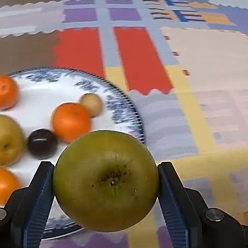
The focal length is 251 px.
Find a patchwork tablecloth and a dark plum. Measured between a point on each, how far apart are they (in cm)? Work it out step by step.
Patchwork tablecloth: at (230, 88), depth ≈ 32.4 cm
Dark plum: at (42, 143), depth ≈ 22.4 cm
Difference across the image ≈ 24.3 cm
Depth difference = 32.4 - 22.4 = 10.0 cm
Straight-line distance = sqrt(difference across the image^2 + depth difference^2) = sqrt(24.3^2 + 10.0^2) = 26.3 cm
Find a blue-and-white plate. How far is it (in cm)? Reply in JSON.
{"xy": [116, 96], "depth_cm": 28.7}
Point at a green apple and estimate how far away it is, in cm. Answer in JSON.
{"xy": [106, 180], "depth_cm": 10.1}
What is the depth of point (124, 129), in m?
0.255
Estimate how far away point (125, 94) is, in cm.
28.8
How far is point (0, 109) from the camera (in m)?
0.272
